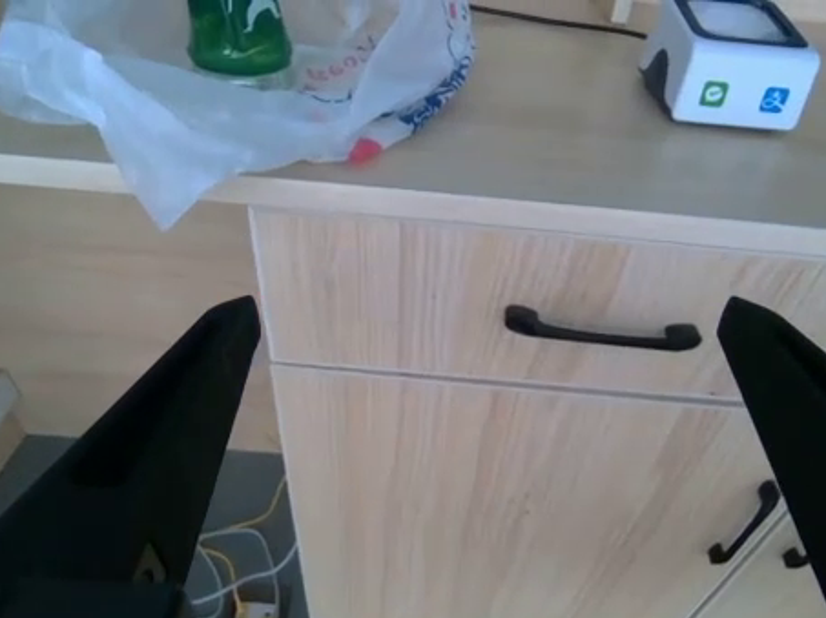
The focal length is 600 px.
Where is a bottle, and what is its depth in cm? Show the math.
Position in the image: (241, 46)
Edges: (190, 43), (290, 43)
Apparent size = 290 - 190 = 100 px
Physical size ~ 6.3 cm
Depth = focal length * physical size / apparent size = 600 * 6.3 / 100 = 37.8 cm
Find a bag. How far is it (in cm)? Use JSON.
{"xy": [92, 66], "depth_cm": 25.9}
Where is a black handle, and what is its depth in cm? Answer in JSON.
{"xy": [520, 318], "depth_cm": 37.9}
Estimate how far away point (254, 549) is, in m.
1.110
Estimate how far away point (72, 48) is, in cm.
25.6
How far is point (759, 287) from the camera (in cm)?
37.1
